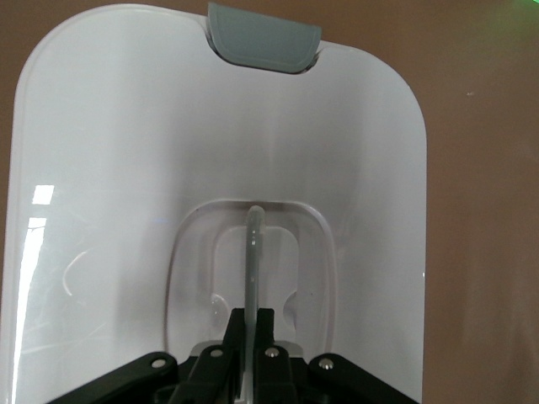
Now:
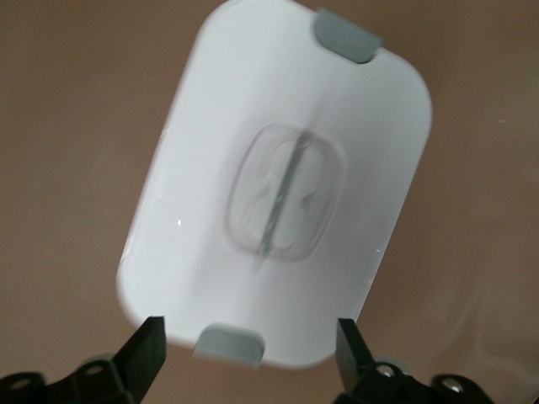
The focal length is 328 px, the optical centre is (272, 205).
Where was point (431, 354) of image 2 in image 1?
[494, 390]
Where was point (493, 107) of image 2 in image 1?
[457, 79]
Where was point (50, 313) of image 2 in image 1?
out of view
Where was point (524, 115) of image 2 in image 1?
[490, 79]
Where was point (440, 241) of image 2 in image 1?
[455, 253]
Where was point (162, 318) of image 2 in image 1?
on the gripper
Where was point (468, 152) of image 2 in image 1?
[449, 139]
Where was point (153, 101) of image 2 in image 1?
hidden
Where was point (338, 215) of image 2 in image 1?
[346, 307]
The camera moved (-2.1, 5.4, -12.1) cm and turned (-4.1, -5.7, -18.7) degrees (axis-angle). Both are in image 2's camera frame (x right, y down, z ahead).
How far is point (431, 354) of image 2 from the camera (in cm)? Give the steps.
Match in image 1: (494, 390)
Lens distortion: small
Corrected for the turn = (494, 390) rotated by (4.1, 5.7, 18.7) degrees = (462, 438)
Shift in y = 438 - 354 = 84 px
Pixels from centre = 438 - 205 = 233 px
Depth = (focal length × move down - pixels from centre × move ahead) / shift = (328 × 5.4 - 233 × (-12.1)) / 84 = (1771.2 - (-2819.3)) / 84 = 4590.5 / 84 = 54.6 cm
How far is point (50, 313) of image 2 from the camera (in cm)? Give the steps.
Match in image 1: out of view, so can't triangulate
Depth by eye ≈ 42.1 cm
